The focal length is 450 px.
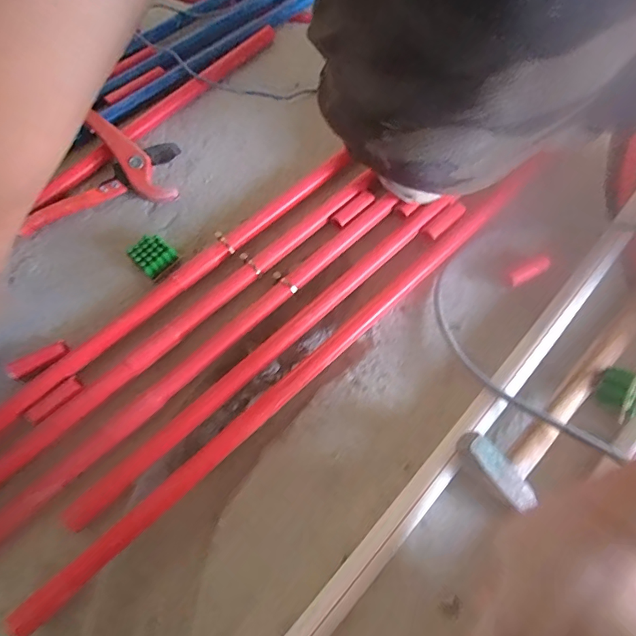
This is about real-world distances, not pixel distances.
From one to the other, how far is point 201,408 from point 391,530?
0.652 feet

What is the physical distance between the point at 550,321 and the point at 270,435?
303mm

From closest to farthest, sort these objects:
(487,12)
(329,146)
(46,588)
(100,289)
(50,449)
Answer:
(487,12) → (46,588) → (50,449) → (100,289) → (329,146)

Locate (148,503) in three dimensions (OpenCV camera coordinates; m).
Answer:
(-0.147, 0.160, 0.388)

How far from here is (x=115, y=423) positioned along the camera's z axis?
1.369 ft

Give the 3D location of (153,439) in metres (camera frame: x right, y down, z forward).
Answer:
(-0.151, 0.111, 0.409)

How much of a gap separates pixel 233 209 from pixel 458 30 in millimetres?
407

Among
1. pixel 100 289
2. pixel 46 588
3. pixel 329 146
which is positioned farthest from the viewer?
pixel 329 146

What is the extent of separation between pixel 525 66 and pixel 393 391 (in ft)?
1.11

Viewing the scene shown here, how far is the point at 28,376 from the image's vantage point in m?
0.43

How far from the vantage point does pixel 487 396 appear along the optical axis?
0.42 m

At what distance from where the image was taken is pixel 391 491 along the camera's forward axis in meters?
0.41

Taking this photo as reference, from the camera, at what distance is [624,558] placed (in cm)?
28.5

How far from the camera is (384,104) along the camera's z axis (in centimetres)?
17.2

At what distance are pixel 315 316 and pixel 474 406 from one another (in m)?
0.17

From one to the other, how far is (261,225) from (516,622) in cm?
41.6

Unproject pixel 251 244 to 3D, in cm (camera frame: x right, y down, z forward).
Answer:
(-7.5, -8.3, 49.6)

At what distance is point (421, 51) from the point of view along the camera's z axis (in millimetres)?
157

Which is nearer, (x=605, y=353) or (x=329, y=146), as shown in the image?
(x=605, y=353)

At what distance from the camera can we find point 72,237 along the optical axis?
505 millimetres

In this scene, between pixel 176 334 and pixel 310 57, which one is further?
pixel 310 57

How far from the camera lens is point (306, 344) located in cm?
47.5
